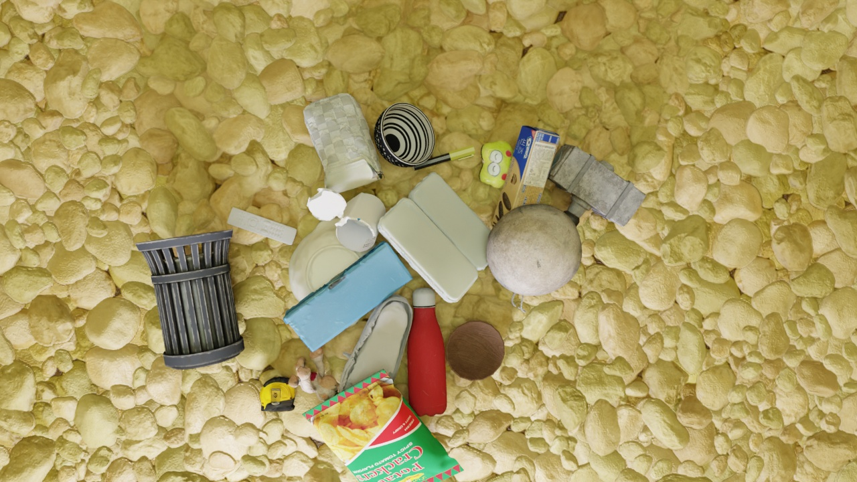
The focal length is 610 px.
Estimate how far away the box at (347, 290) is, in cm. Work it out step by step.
Edge pixels: (297, 334), (400, 259)
Real span ≈ 23.4 cm
Span in the image = √((400 − 297)² + (334 − 259)²) = 127 px
Depth = focal length × real span / span in the image = 610 × 23.4 / 127 = 112.4 cm
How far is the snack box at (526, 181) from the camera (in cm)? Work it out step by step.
Edge pixels: (527, 126), (493, 225)
Real span ≈ 19.7 cm
Span in the image = √((527 − 493)² + (225 − 126)²) = 105 px
Depth = focal length × real span / span in the image = 610 × 19.7 / 105 = 114.4 cm
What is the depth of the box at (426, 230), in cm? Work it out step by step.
Edge pixels: (398, 200), (475, 281)
Real span ≈ 20.9 cm
Span in the image = √((475 − 398)² + (281 − 200)²) = 112 px
Depth = focal length × real span / span in the image = 610 × 20.9 / 112 = 113.8 cm
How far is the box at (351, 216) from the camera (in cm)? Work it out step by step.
Edge pixels: (308, 209), (385, 209)
Real span ≈ 14.1 cm
Span in the image = 385 − 308 = 77 px
Depth = focal length × real span / span in the image = 610 × 14.1 / 77 = 111.7 cm
